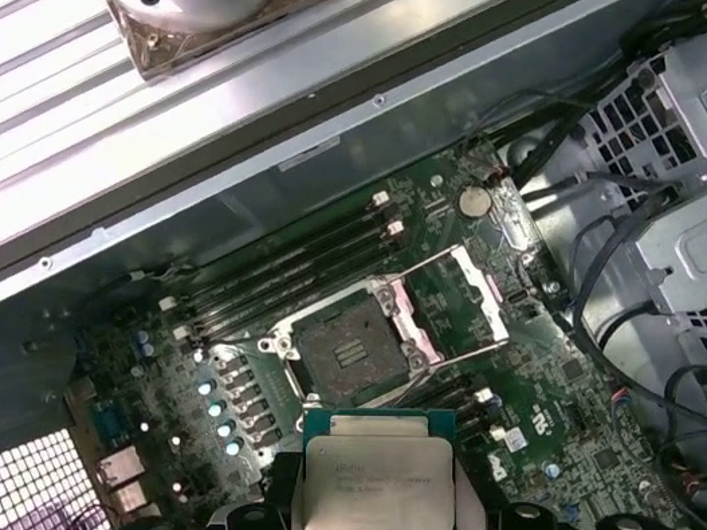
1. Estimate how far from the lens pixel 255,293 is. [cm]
34.0cm
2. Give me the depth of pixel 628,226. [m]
0.275m
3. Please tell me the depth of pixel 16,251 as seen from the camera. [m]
0.194m
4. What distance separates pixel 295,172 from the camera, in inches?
10.1in
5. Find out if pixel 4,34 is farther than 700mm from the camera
no
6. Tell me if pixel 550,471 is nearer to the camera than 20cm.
no
